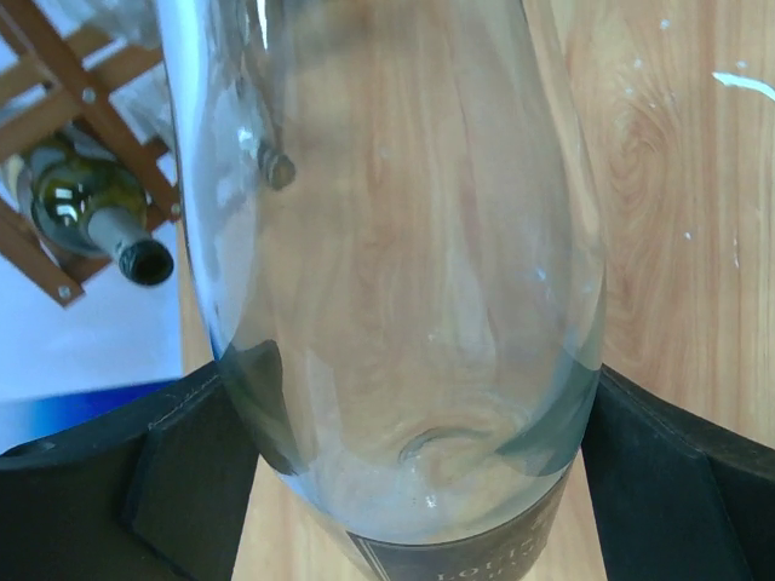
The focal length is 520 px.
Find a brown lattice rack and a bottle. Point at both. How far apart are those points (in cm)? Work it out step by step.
Brown lattice rack: pixel (52, 57), depth ≈ 33.5 cm
Bottle: pixel (76, 193), depth ≈ 35.3 cm
Gap across the image ≈ 8.5 cm
Depth gap = 35.3 − 33.5 = 1.8 cm
Straight-line distance = √(gap across the image² + depth gap²) = √(8.5² + 1.8²) = 8.7 cm
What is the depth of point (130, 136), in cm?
38.5
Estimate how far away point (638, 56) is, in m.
0.274
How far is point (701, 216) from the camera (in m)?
0.258
